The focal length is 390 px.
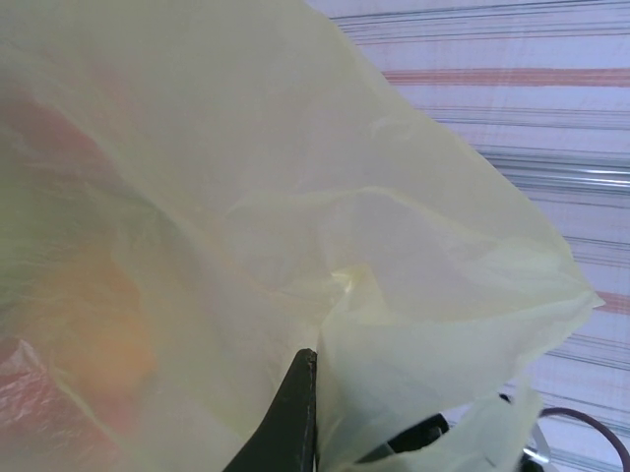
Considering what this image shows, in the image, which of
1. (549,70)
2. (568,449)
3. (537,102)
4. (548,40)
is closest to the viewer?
(548,40)

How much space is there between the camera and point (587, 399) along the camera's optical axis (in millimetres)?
715

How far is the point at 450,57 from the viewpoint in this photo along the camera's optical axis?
0.554 meters

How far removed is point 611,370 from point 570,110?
487 millimetres

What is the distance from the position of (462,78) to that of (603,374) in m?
0.609

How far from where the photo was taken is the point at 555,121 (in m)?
0.654

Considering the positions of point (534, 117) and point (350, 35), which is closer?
point (350, 35)

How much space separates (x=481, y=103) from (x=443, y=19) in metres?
0.209

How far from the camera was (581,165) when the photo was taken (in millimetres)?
757

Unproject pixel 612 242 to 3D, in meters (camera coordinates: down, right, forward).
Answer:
(0.018, 0.596, 0.749)

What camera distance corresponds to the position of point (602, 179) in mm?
754

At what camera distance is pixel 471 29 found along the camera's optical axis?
49.7 centimetres

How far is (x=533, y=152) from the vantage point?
77.0cm

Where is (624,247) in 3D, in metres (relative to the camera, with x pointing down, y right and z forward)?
(0.027, 0.613, 0.742)

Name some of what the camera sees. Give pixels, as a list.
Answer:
- film [246,197]

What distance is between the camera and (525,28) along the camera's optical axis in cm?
47.7

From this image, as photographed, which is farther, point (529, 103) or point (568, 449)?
point (568, 449)

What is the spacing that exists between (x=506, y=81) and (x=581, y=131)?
20.3 cm
